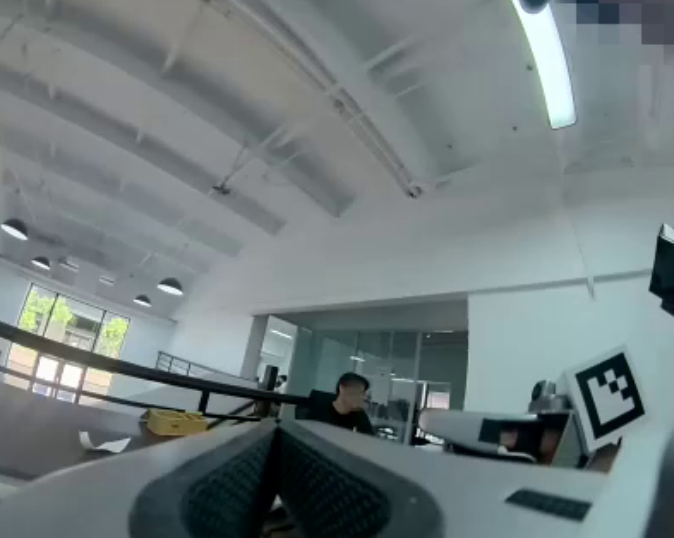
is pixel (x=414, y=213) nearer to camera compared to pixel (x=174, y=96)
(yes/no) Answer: no
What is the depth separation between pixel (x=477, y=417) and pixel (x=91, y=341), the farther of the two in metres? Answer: approx. 4.21 meters
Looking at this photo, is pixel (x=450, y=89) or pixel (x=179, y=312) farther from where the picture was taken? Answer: pixel (x=179, y=312)
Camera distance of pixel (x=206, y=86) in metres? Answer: approx. 2.23 meters
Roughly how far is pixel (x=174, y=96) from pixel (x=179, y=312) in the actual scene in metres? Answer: approx. 5.53 meters
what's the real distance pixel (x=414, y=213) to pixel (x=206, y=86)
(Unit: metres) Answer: approx. 2.68 meters
